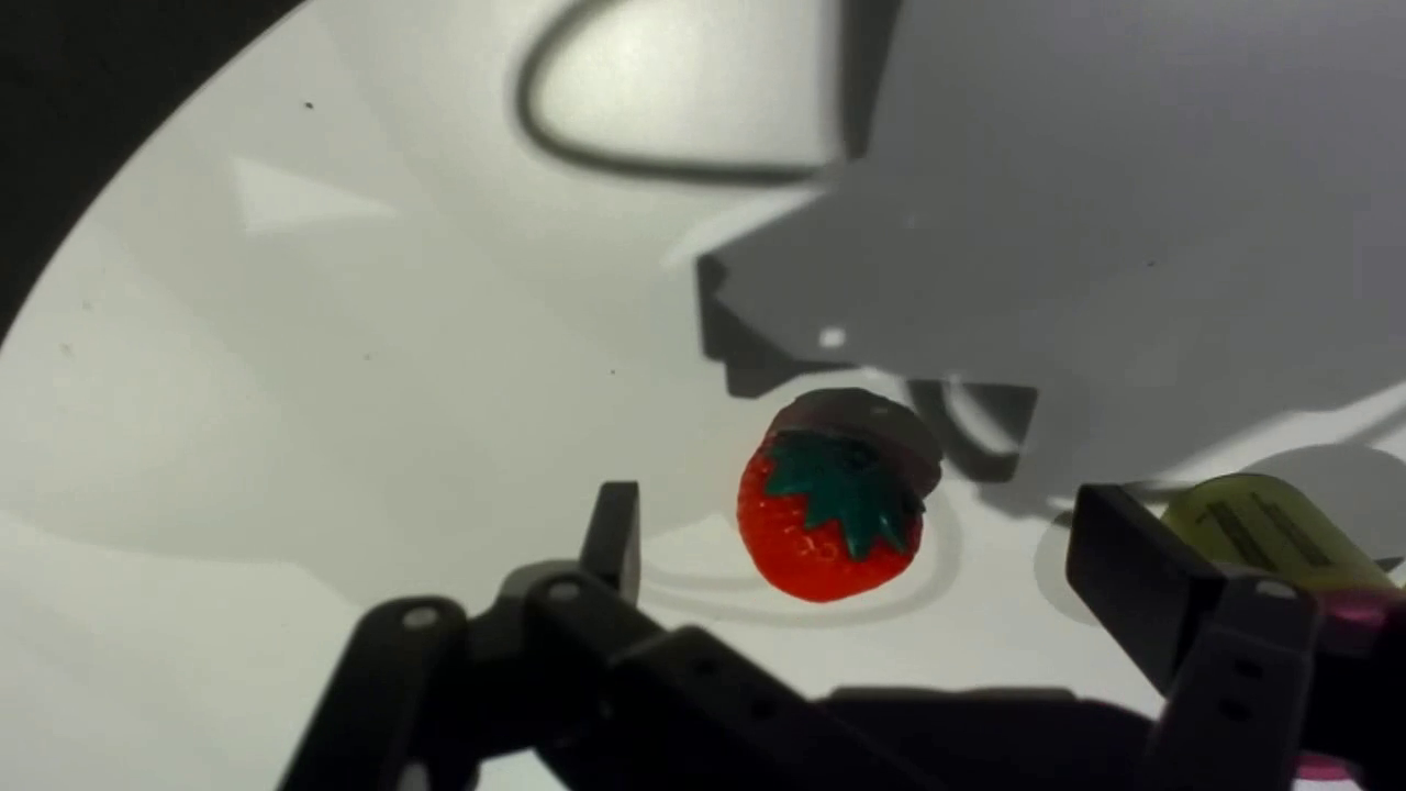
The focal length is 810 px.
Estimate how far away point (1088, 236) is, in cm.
18.0
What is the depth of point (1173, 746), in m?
0.077
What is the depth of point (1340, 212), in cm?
17.0
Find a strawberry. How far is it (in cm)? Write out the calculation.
Pixel: (827, 498)
Edge pixels: (737, 508), (920, 526)
Span in the image = √((920 − 737)² + (526 − 508)²) = 184 px
Physical span ≈ 4.4 cm
Depth = focal length × physical span / span in the image = 810 × 4.4 / 184 = 19.4 cm
